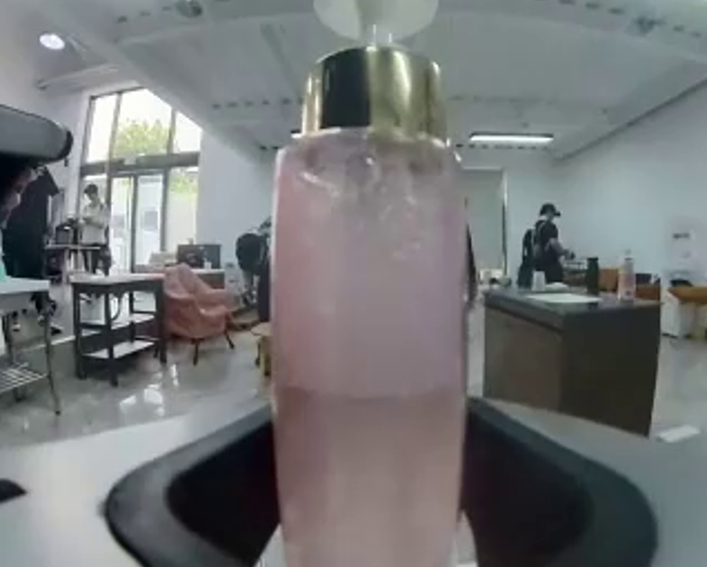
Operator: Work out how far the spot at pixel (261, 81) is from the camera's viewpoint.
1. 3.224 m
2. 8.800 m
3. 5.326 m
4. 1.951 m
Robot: 1.
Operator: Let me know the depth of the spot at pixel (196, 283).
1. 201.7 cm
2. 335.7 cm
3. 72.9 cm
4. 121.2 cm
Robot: 2.
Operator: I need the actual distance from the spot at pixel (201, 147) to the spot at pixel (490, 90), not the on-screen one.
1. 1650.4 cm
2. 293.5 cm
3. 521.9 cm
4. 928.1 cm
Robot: 3.
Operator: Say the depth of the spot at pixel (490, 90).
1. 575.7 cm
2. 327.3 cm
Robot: 2.
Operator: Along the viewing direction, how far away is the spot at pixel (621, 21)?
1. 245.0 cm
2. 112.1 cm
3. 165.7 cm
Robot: 3.
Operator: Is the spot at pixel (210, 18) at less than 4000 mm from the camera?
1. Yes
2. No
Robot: 1.
